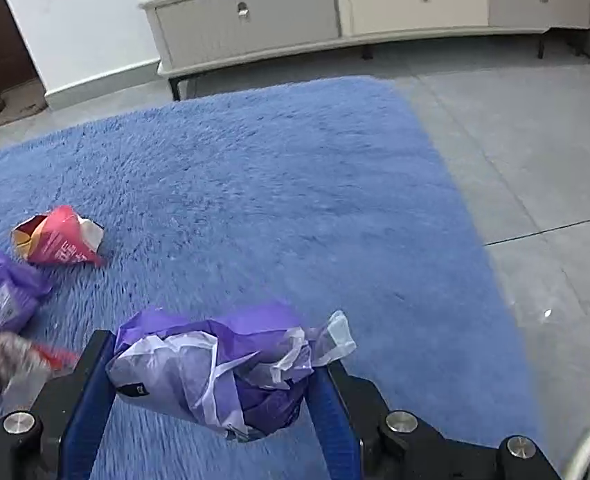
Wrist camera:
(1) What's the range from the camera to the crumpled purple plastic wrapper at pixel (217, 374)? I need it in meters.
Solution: around 0.093 m
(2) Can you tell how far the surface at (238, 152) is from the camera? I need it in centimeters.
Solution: around 30.8 cm
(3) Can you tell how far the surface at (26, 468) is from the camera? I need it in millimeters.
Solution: around 57 mm
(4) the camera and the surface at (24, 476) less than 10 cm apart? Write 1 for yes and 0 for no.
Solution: 1
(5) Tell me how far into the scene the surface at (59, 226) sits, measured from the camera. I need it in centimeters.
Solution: around 22.8 cm
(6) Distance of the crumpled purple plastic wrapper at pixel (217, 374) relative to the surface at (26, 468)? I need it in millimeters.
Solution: around 47 mm
